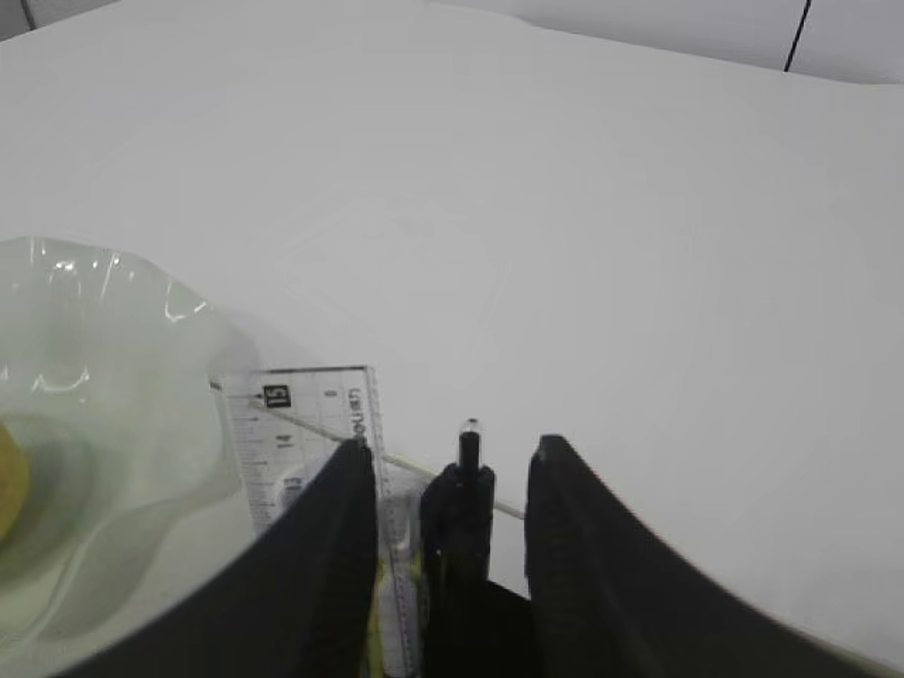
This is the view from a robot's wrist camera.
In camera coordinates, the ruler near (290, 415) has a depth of 5.4 inches.
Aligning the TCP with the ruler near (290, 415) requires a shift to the left.
